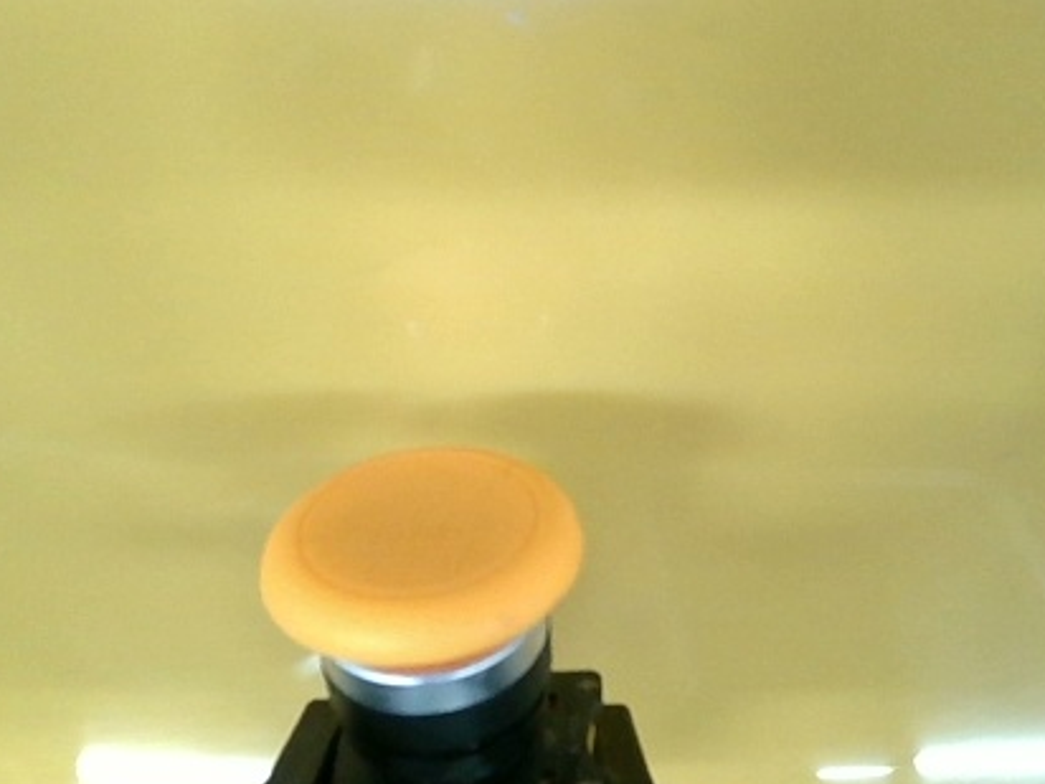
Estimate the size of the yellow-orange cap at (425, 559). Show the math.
Physical span ≈ 4.1 cm
Edges: (263, 571), (582, 548)
Apparent span = √((582 − 263)² + (571 − 548)²) = 320 px
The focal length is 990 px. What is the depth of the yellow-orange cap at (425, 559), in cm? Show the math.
Distance from the camera = focal length × physical span / apparent span = 990 × 4.1 / 320 = 12.7 cm
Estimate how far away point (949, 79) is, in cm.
13.7
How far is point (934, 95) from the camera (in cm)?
13.8
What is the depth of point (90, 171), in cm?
14.4
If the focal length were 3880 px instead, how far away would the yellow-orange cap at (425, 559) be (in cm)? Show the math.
Distance from the camera = focal length × physical span / apparent span = 3880 × 4.1 / 320 = 49.7 cm
